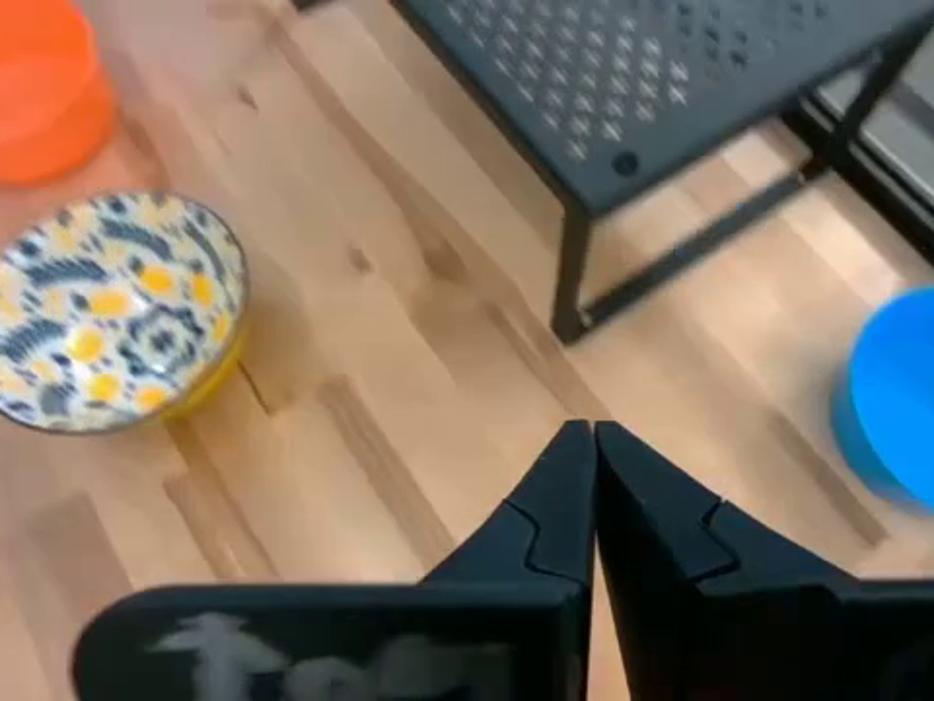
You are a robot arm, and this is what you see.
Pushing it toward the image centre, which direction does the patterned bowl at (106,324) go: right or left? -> right
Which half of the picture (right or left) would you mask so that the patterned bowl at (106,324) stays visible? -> right
